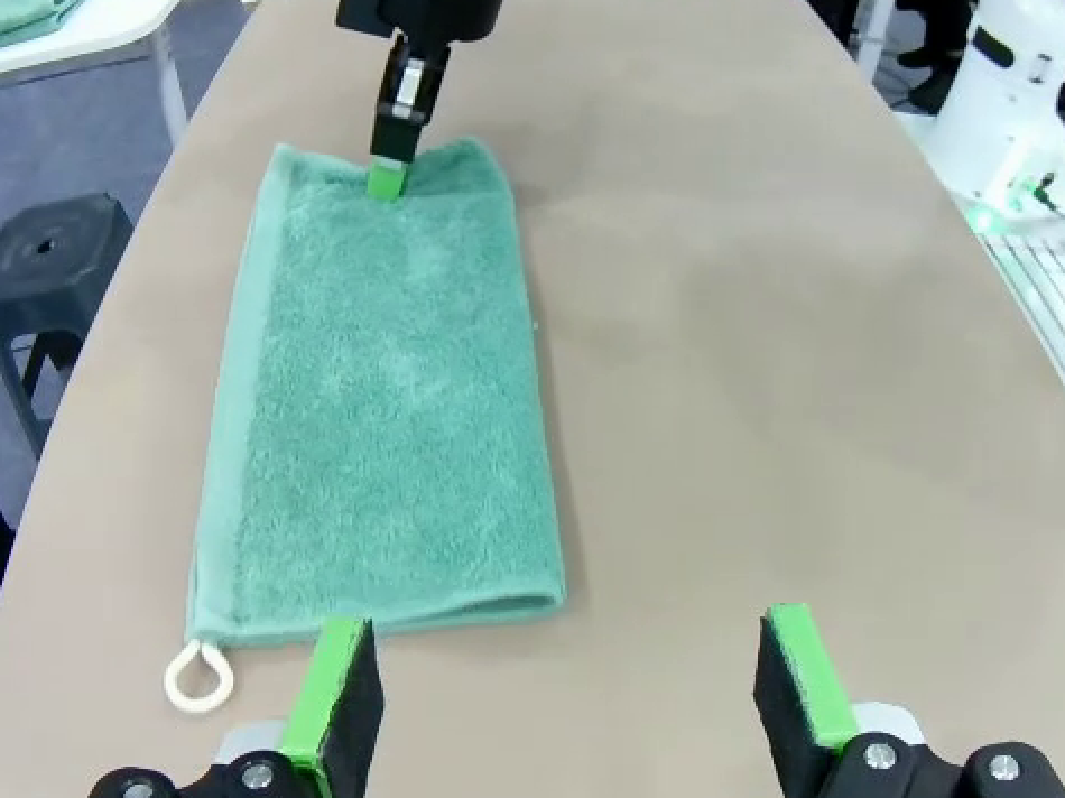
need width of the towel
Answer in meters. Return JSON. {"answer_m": 0.170}
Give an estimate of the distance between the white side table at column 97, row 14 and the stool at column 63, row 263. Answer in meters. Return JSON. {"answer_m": 0.535}
